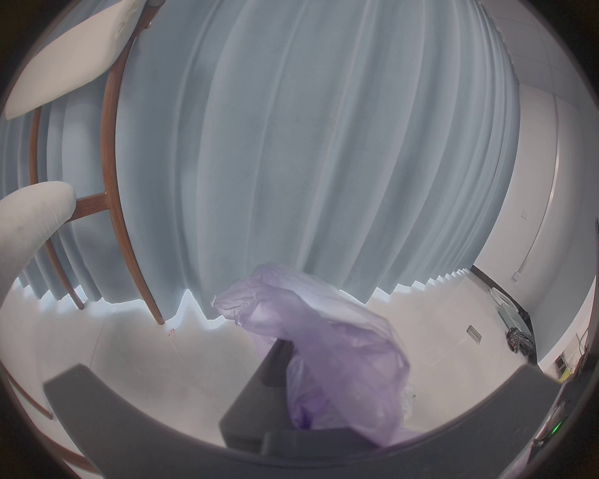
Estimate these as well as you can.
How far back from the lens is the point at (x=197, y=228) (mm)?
It's roughly 278 mm from the lens.

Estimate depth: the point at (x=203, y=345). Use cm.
Depth: 36.4 cm.

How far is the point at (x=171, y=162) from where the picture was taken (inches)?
11.3 in.

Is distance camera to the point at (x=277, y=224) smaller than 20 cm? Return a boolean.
False

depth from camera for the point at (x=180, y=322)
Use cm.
Its depth is about 39.1 cm.

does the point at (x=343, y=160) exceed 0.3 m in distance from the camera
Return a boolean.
True

